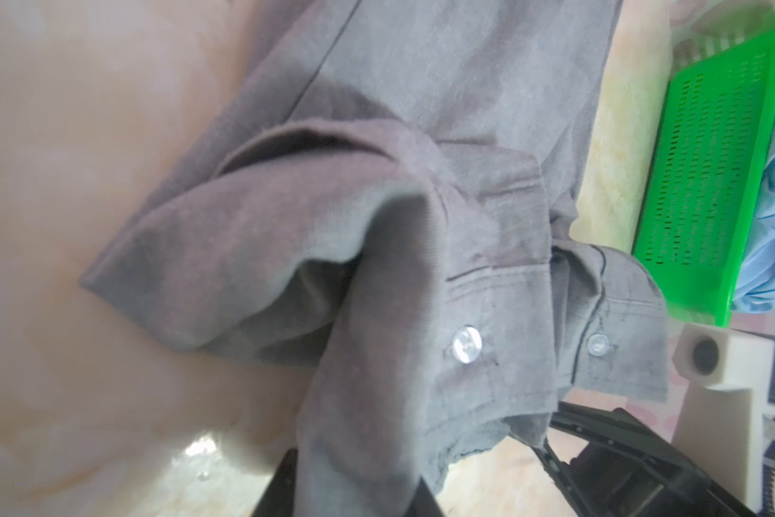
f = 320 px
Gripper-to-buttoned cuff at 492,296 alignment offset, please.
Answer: right 5.5 cm, up 3.3 cm
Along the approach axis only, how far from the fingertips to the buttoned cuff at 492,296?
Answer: 4.0 cm
